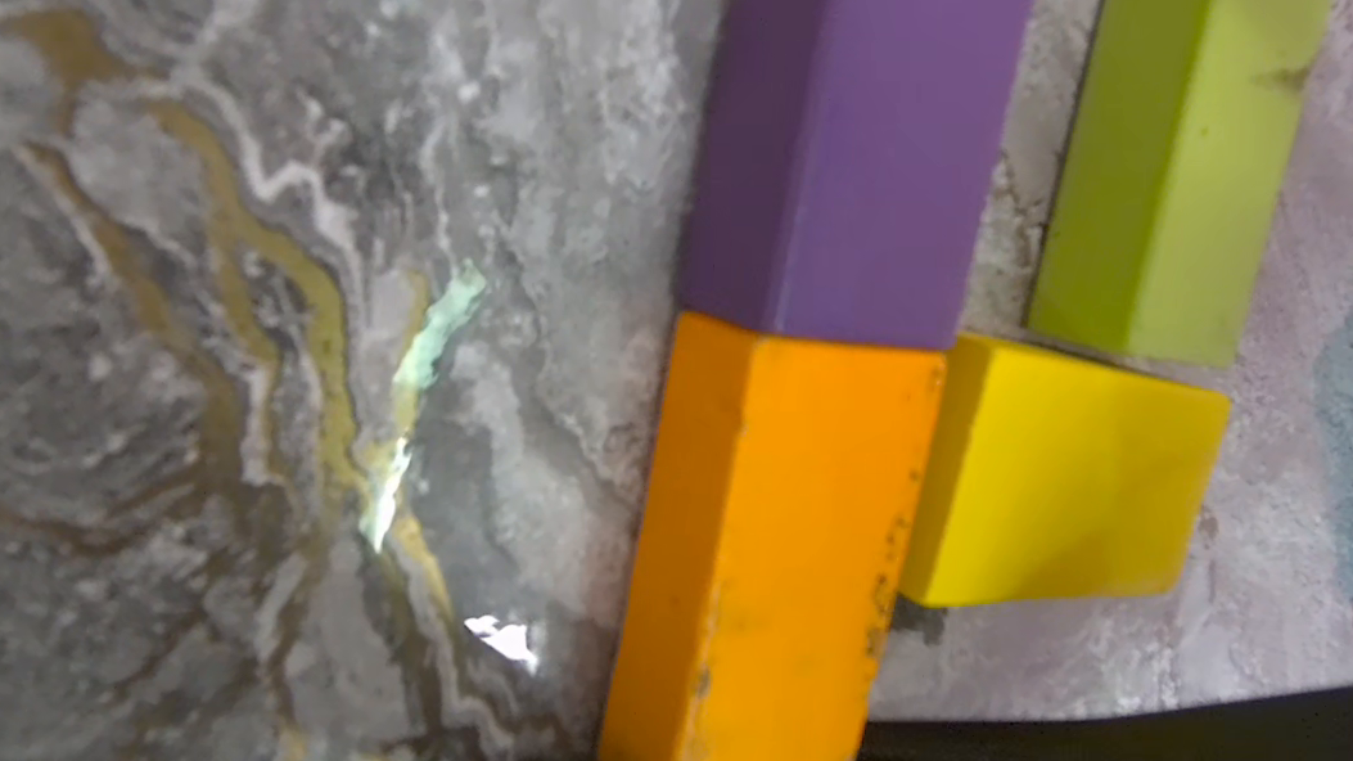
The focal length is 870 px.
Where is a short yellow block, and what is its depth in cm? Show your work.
Pixel: (1076, 450)
Opposite edges: (1043, 596), (1094, 362)
Apparent span = √((1094 − 1043)² + (596 − 362)²) = 239 px
True span ≈ 2.9 cm
Distance from the camera = focal length × true span ÷ apparent span = 870 × 2.9 ÷ 239 = 10.6 cm
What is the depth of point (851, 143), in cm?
8.1
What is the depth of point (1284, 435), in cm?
17.6
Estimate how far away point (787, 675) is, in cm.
9.2
